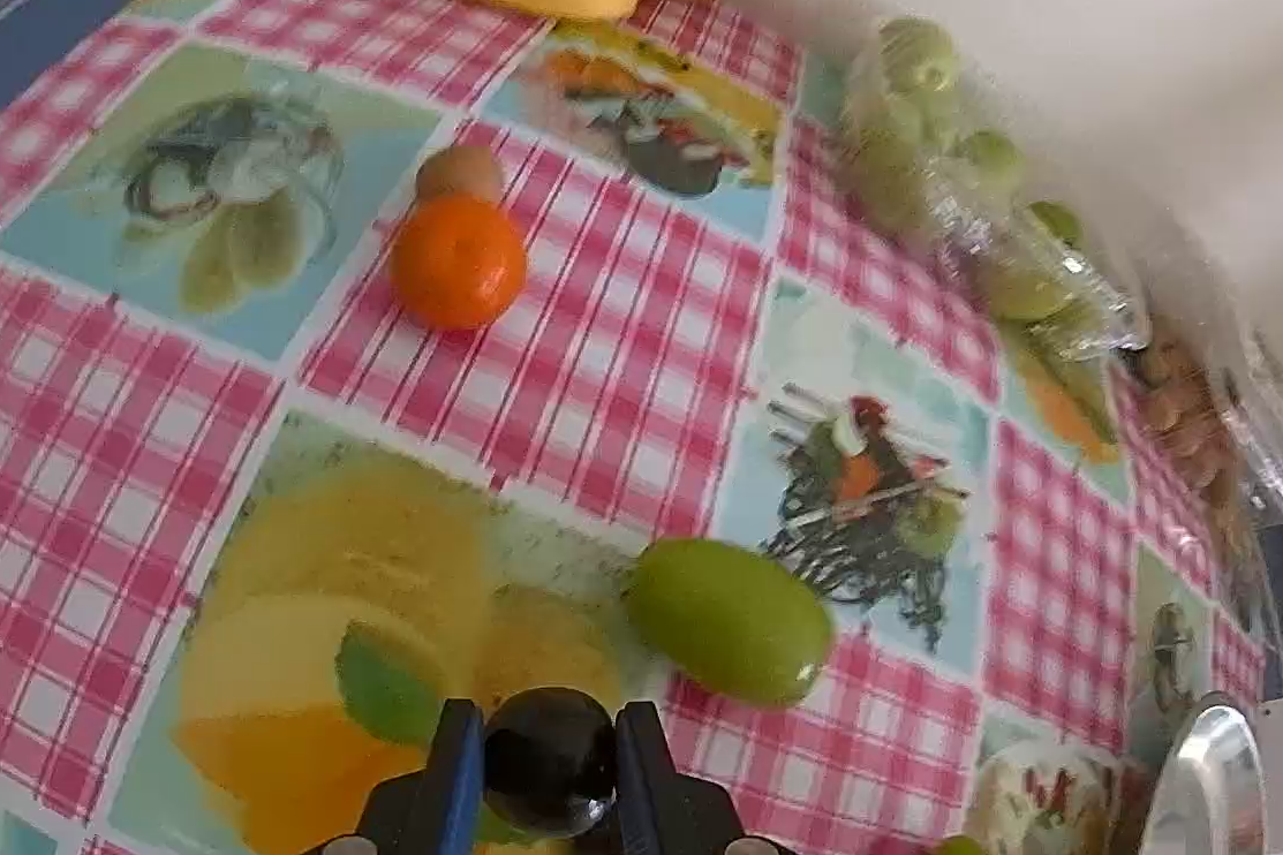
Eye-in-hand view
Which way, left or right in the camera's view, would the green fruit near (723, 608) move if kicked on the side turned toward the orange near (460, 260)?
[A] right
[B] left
A
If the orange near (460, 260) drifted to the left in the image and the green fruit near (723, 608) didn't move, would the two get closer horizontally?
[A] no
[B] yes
A
